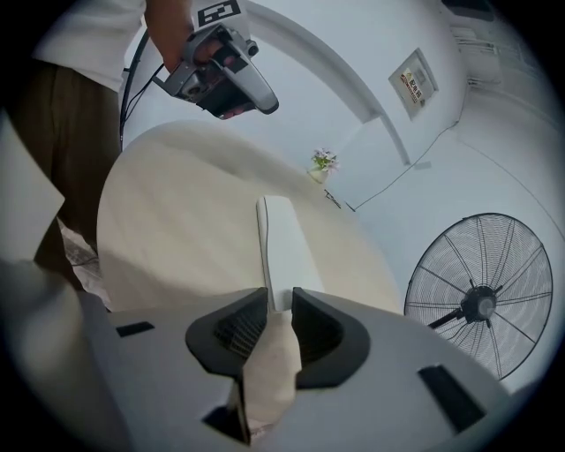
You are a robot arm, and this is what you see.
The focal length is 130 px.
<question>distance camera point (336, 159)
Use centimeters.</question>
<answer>Maybe 65.7 centimeters.</answer>
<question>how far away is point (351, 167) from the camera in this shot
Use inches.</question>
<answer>Somewhere near 43.0 inches.</answer>
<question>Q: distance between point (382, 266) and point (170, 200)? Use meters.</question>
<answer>Best guess: 0.670 meters.</answer>
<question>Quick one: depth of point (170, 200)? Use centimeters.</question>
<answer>Depth: 12.1 centimeters.</answer>
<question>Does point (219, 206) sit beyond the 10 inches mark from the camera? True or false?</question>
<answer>False.</answer>
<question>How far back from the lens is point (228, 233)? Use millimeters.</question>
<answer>Approximately 145 millimeters.</answer>
